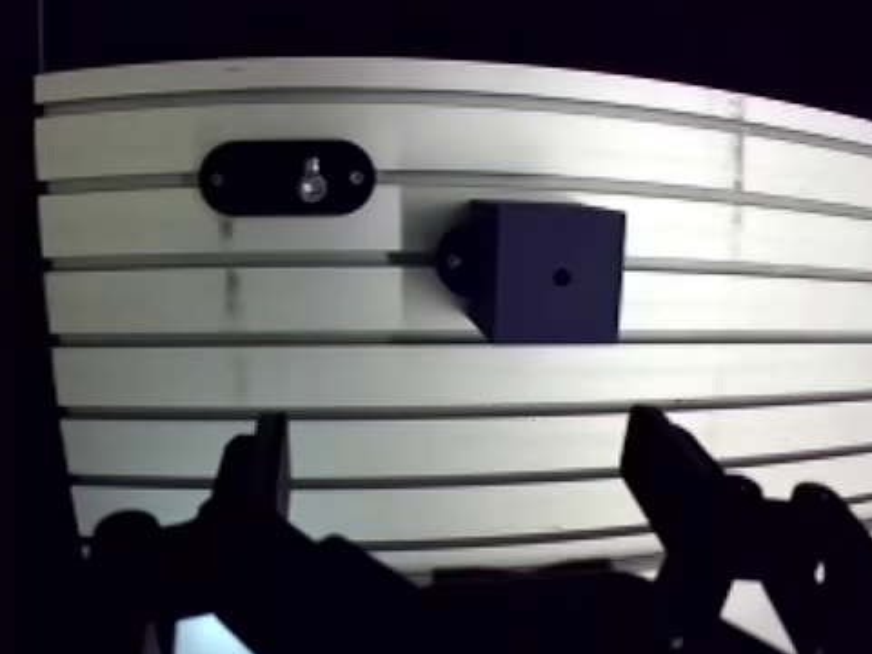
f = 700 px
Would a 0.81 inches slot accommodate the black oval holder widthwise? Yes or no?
No

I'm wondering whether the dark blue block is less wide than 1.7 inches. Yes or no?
No

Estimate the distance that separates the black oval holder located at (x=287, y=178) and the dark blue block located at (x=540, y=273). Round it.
It's about 6 inches.

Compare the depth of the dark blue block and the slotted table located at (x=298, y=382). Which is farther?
The slotted table is the more distant one.

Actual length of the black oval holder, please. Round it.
4 inches end to end.

